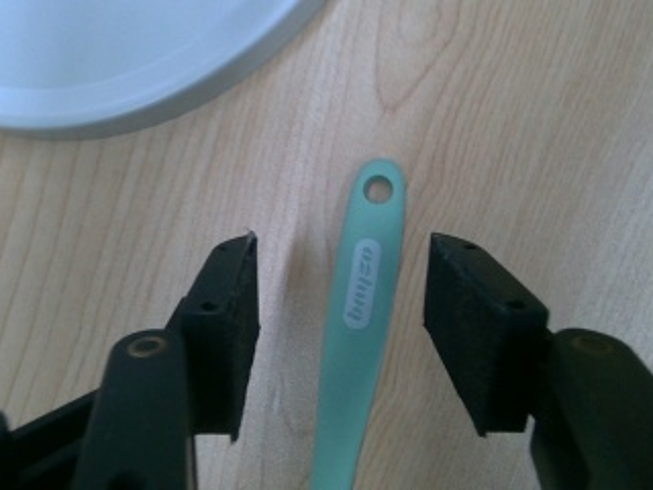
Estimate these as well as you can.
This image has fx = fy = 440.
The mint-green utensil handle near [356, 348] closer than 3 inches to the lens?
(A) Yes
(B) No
(B) No

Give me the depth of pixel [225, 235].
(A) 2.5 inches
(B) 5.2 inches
(B) 5.2 inches

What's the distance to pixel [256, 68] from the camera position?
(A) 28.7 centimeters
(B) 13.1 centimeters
(B) 13.1 centimeters

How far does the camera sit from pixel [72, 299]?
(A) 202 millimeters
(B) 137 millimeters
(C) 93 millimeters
(B) 137 millimeters

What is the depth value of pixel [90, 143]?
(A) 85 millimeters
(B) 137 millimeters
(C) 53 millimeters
(B) 137 millimeters

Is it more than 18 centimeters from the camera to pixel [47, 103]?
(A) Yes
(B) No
(B) No

